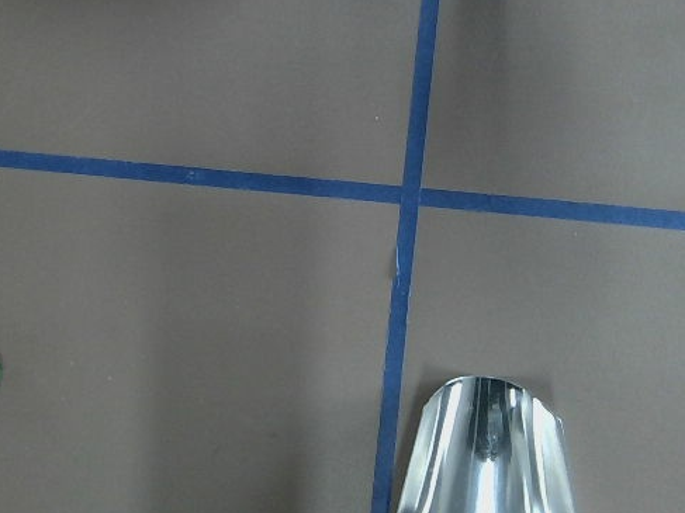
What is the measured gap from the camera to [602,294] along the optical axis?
1.157 feet

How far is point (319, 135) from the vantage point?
35.8 centimetres

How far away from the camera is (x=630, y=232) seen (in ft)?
1.15

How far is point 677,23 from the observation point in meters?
0.35

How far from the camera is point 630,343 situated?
0.35 metres

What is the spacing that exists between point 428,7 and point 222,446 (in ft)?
0.88

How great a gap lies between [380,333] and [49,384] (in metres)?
0.19

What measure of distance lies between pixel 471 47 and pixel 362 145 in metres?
0.08

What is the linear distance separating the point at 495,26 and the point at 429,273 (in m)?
0.14

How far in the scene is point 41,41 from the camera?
364mm

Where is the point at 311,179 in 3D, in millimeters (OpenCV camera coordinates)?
(-17, -43, 359)

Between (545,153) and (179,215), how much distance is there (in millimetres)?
204

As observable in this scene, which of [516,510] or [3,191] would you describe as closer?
[516,510]

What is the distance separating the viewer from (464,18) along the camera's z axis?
13.88 inches

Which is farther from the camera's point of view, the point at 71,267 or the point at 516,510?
the point at 71,267

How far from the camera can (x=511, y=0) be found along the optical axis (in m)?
0.35

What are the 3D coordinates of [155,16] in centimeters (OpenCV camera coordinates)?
(-10.6, -13.6, 36.0)

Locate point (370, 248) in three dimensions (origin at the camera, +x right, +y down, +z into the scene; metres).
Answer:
(0.015, -0.005, 0.358)

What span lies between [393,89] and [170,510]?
10.41 inches

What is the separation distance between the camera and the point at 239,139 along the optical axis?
0.36m
